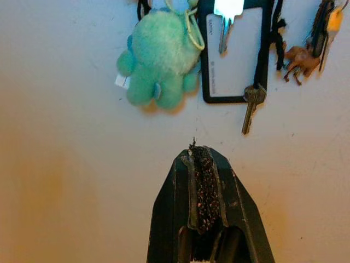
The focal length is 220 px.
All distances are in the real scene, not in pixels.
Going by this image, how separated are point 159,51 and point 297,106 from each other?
5.99 inches

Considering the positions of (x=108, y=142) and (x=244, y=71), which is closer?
(x=244, y=71)

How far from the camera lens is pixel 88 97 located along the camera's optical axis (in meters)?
0.292

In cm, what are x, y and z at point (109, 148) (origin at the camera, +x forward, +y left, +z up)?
(30.8, 9.1, -2.7)

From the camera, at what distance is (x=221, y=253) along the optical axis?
0.072 m

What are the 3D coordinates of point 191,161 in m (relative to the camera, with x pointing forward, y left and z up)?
(0.089, -0.006, -0.013)

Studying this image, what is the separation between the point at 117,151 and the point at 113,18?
0.166m

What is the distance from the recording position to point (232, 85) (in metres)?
0.237

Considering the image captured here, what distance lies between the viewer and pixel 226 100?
0.803 feet

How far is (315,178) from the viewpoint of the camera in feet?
0.820

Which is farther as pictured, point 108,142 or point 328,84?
point 108,142

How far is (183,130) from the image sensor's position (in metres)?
0.271

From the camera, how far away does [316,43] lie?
0.202 m

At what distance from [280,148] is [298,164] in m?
0.028

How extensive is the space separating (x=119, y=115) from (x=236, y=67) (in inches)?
6.09

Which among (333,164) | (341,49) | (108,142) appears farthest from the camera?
(108,142)

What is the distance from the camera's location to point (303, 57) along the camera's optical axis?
0.207 metres
